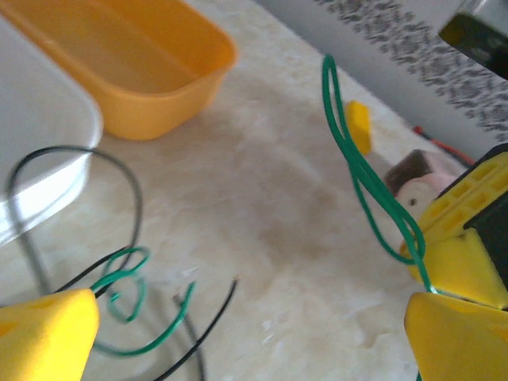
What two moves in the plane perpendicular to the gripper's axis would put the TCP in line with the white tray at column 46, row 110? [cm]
Left: 15.8 cm and up: 2.5 cm
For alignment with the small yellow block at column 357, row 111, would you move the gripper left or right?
Right
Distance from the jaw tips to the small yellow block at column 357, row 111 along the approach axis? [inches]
14.6 in
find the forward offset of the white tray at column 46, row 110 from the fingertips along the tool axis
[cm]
17.1 cm
